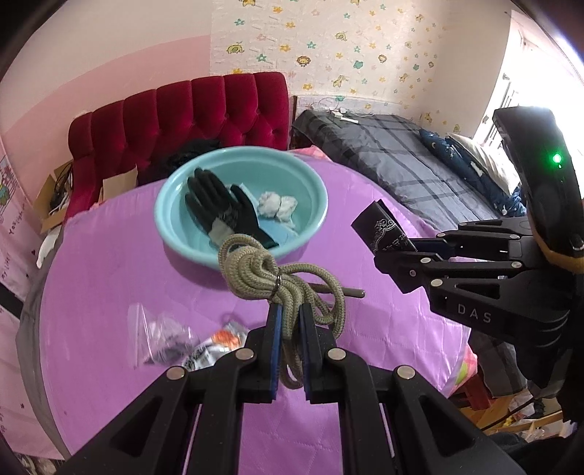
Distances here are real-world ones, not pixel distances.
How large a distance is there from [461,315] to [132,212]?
54.1 centimetres

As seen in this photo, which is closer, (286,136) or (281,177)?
(281,177)

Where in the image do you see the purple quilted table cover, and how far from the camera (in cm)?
[109,263], 32.2 cm

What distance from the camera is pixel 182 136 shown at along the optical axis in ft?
3.056

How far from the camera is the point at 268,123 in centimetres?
110.7

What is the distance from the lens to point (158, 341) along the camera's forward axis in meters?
0.225

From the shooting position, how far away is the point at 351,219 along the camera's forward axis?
44.0cm

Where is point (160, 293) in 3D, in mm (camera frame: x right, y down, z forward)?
(-205, 64, 313)

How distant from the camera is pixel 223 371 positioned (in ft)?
0.224

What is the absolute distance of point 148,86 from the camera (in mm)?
756

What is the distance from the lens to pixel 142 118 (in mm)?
780

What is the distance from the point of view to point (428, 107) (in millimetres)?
1601

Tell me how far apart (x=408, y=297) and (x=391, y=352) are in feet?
0.344

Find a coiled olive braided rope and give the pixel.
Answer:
(262, 277)

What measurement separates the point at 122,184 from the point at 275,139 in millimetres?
881

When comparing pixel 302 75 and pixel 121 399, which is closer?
pixel 121 399

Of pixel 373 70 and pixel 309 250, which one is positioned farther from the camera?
pixel 373 70

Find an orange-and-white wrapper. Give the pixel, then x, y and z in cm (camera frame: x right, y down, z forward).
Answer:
(226, 339), at (-7.8, 10.8, 25.9)

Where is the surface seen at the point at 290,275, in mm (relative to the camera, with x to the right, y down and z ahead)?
(1, 13, 131)

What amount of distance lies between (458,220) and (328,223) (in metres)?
0.892
